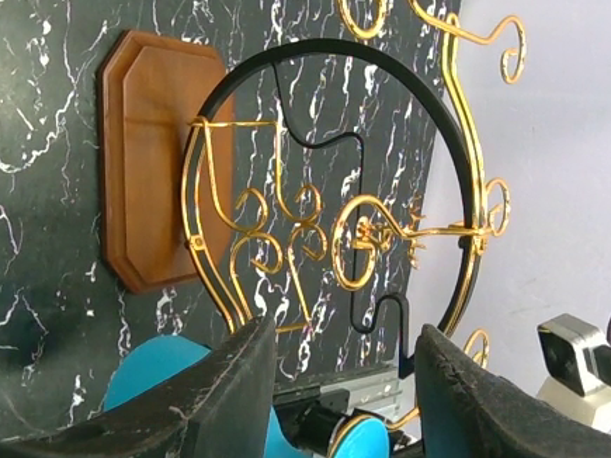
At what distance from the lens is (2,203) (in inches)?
15.70

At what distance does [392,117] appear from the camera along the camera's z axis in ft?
2.656

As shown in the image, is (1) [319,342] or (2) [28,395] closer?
(2) [28,395]

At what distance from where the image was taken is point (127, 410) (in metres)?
0.085

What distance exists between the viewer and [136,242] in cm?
47.3

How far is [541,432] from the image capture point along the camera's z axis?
2.77 inches

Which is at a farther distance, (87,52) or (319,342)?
(319,342)

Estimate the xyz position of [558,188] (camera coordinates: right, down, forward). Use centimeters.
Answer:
(39.7, -6.3, 83.9)

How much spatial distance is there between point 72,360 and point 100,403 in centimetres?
5.3

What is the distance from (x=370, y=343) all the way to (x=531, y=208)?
0.337 meters

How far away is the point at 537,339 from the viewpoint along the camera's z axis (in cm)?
83.2

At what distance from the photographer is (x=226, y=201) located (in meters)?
0.558

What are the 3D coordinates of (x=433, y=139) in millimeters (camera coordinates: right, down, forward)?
(219, -151, 933)

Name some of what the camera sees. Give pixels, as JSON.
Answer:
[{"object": "wine glass rack", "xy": [163, 156]}]

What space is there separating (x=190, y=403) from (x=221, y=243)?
47.8 cm

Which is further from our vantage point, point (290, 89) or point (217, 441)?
point (290, 89)

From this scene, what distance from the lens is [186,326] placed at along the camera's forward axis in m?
0.550

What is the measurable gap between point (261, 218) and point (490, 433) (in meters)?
0.504
